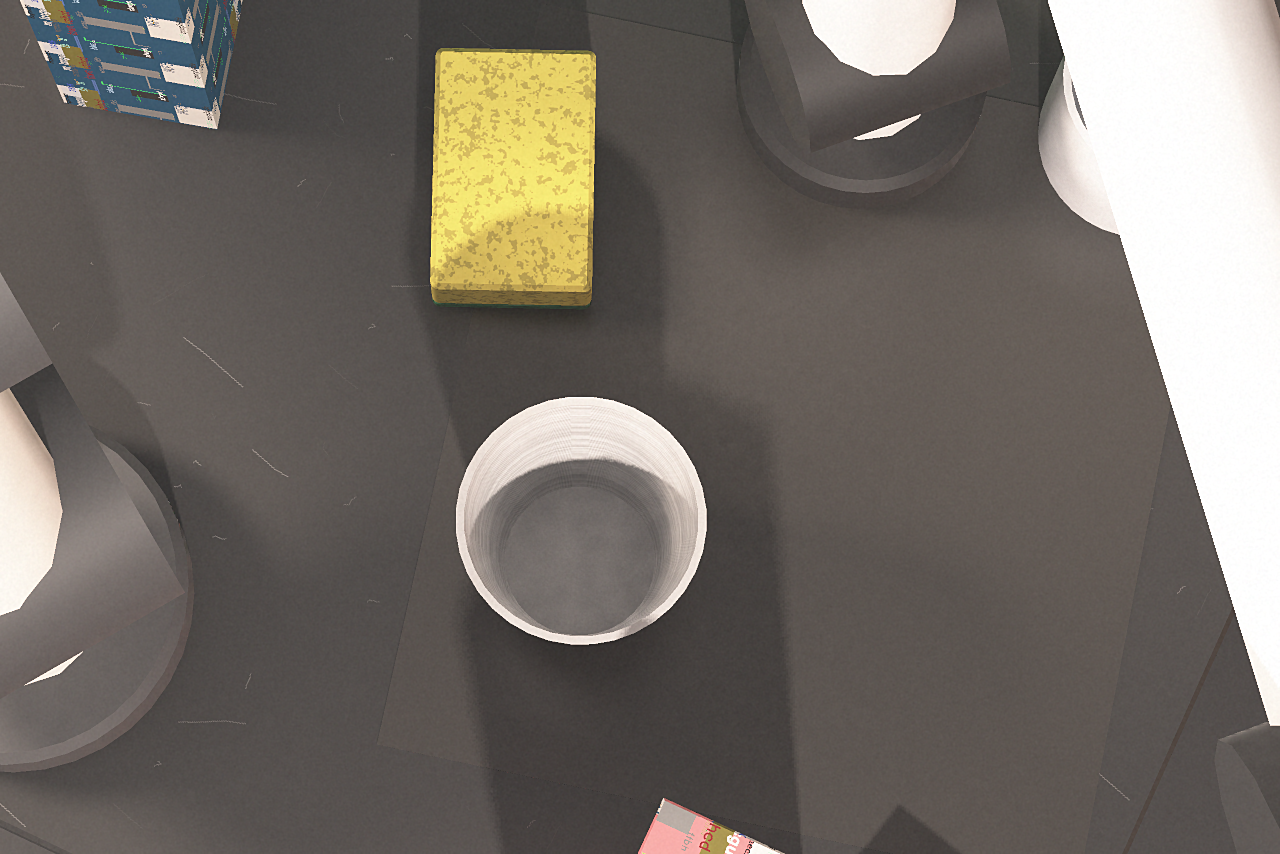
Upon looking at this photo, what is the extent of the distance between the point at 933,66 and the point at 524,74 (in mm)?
172

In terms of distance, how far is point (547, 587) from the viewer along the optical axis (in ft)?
5.58

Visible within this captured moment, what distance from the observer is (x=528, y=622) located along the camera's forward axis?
1617 mm

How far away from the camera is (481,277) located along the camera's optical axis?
1.69 metres

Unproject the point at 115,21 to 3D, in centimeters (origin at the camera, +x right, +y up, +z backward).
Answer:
(-18.8, 14.5, -159.6)

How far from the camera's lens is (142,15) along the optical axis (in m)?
1.58

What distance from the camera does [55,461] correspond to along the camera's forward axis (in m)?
1.53

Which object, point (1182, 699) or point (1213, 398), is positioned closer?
point (1213, 398)

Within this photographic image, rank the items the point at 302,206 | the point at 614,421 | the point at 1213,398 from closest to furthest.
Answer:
the point at 1213,398
the point at 614,421
the point at 302,206

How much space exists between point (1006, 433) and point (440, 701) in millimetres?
241

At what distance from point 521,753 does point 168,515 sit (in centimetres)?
16.1

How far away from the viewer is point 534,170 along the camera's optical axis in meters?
1.70

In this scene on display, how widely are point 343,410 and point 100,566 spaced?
0.650 feet

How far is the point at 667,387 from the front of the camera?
5.640ft

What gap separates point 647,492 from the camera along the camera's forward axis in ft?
5.50

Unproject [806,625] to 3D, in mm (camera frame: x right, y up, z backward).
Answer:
(64, -76, -1703)
